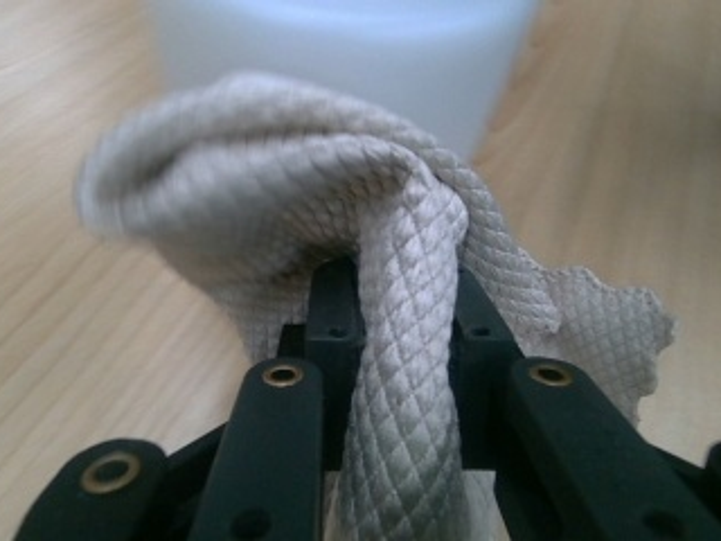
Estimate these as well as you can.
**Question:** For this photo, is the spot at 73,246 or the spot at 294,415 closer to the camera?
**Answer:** The spot at 294,415

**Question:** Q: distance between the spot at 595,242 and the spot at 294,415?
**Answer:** About 19.8 cm

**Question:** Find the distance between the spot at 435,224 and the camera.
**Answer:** About 8.3 cm

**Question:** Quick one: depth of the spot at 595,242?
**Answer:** About 22.1 cm

